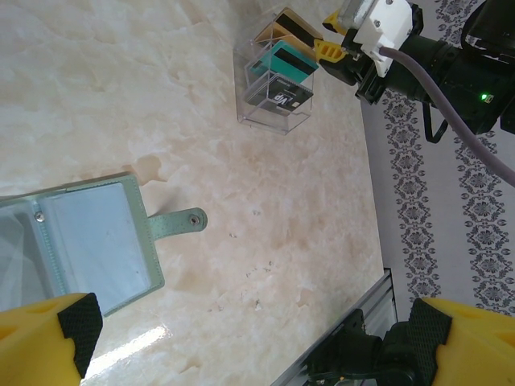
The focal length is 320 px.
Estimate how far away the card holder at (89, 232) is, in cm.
25.3
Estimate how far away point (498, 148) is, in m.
0.613
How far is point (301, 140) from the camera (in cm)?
50.9
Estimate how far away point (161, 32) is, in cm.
31.8
